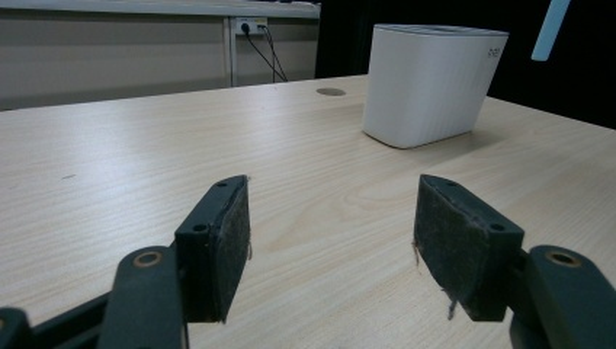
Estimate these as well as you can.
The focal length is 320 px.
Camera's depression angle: 30°
